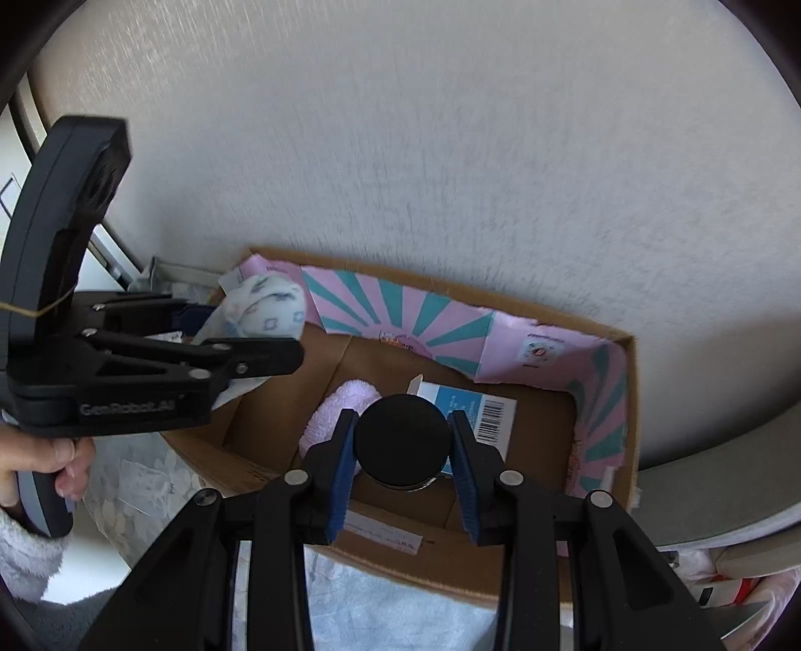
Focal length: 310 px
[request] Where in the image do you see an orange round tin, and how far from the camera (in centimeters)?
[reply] Orange round tin not visible.
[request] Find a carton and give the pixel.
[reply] <480, 410>
